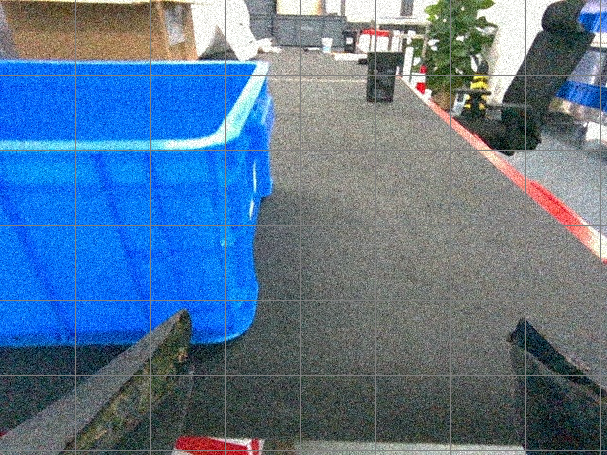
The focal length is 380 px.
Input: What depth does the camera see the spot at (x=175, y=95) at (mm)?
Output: 494 mm
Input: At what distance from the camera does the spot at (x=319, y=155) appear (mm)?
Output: 711 mm
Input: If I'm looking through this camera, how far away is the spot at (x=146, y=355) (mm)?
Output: 77 mm
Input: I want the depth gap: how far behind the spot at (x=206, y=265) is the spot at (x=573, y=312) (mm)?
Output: 75 mm
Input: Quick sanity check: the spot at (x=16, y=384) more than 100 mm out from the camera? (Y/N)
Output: Y
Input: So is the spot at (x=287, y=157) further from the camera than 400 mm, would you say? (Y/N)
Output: Y
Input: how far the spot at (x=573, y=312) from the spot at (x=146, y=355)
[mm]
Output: 379 mm
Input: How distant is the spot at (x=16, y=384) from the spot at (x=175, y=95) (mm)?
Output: 367 mm
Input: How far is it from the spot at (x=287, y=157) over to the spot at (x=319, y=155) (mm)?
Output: 61 mm
